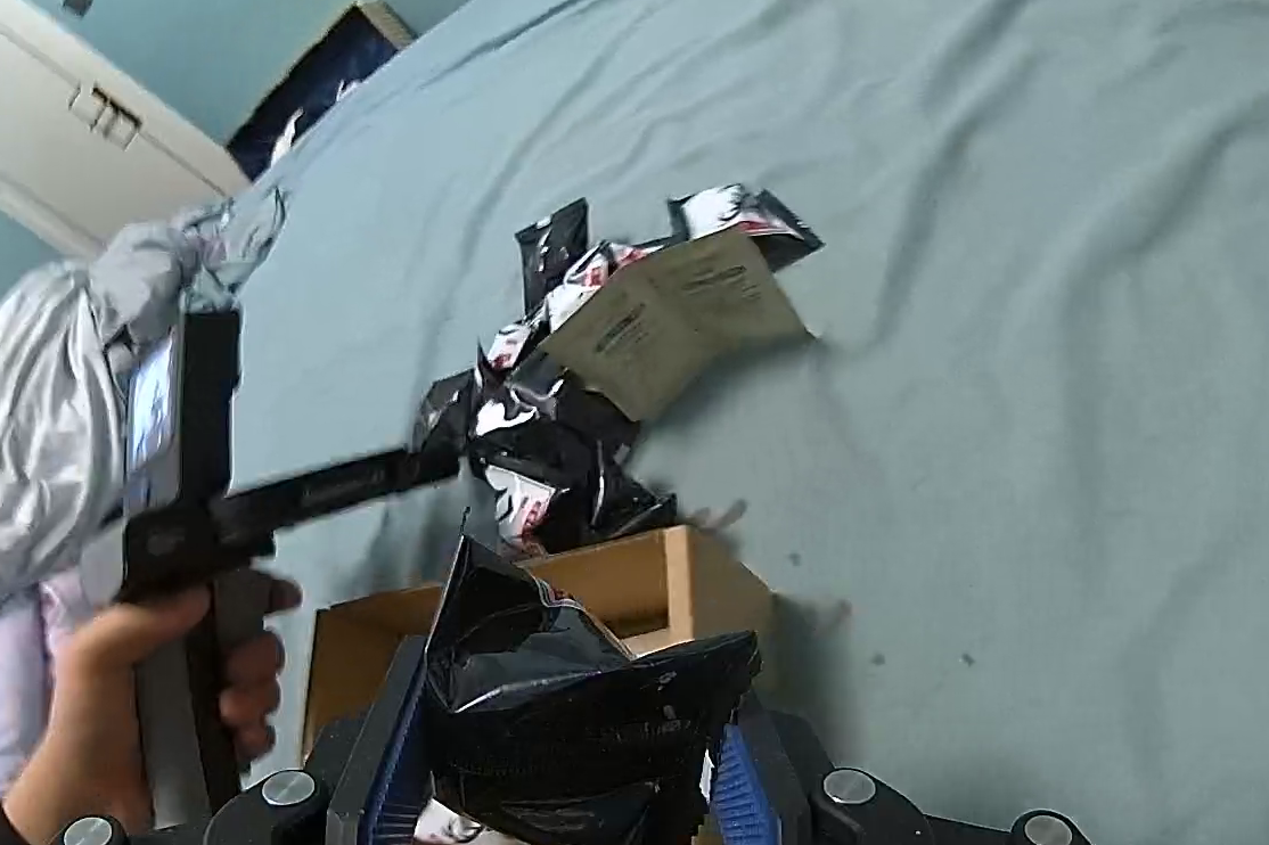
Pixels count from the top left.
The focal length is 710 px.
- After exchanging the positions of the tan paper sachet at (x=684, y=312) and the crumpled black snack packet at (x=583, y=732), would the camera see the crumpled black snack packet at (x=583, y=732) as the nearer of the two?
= no
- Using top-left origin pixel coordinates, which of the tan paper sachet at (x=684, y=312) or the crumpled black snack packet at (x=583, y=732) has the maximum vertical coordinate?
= the crumpled black snack packet
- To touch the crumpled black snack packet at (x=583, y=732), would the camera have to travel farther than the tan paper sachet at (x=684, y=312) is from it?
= no
